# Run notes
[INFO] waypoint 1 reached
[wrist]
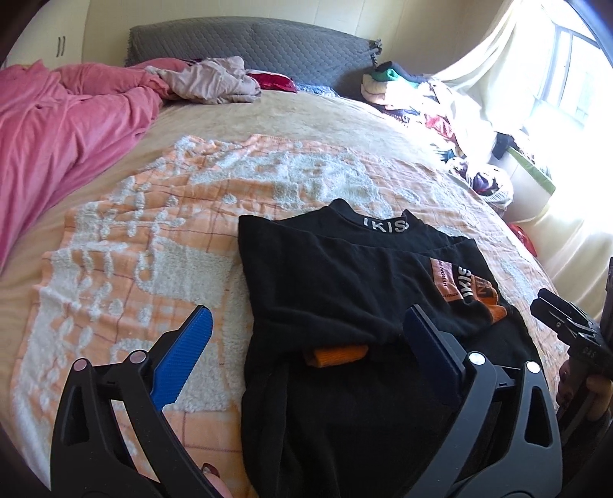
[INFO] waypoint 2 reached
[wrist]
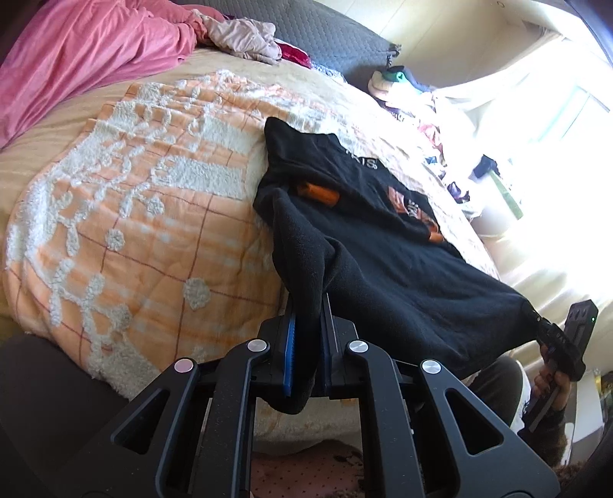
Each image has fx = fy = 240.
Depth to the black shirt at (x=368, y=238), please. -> I'd say 29.1 cm.
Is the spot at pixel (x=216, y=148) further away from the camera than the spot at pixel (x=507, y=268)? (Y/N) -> N.
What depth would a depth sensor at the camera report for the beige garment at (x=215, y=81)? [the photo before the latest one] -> About 76.4 cm from the camera.
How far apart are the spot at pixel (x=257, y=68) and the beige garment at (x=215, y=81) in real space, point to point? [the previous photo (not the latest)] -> Close to 96.8 cm.
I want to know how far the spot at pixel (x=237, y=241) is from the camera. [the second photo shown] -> Close to 20.7 cm.
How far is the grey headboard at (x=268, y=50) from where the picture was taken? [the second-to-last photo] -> 136.8 cm, roughly.
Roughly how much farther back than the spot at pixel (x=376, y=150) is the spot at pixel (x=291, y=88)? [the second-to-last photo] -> The spot at pixel (x=291, y=88) is 62.6 cm farther back.
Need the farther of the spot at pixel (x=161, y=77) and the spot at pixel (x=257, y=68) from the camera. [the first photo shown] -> The spot at pixel (x=257, y=68), by depth.
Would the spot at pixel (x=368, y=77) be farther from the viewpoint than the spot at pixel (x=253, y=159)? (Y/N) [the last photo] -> Y.
